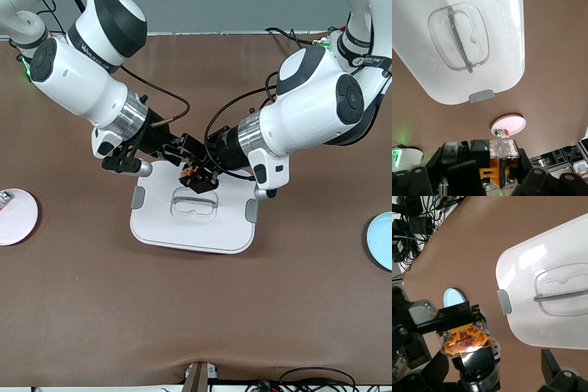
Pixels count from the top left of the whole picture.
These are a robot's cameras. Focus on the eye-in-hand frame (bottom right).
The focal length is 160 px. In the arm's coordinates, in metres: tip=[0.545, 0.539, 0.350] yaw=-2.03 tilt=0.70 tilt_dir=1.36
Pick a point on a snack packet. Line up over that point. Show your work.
Snack packet: at (464, 338)
Going straight down, the gripper lands at: (561, 303)
Error right in the picture ~ -0.073 m
Error up in the picture ~ -0.018 m
Picture right, in the arm's axes = (cos(yaw), sin(yaw)) = (cos(-2.03), sin(-2.03)) = (-0.443, -0.896)
Picture up, in the arm's axes = (-sin(yaw), cos(yaw)) = (0.896, -0.443)
Move = error right * picture right + error up * picture up = -0.073 * (-0.443, -0.896) + (-0.018) * (0.896, -0.443) = (0.016, 0.073) m
New position = tip + move = (0.545, 0.539) + (0.016, 0.073) = (0.561, 0.612) m
Length of the move = sqrt(0.016**2 + 0.073**2) = 0.075 m
Lined up before moving (within 0.02 m)? 0.075 >= 0.02, so no
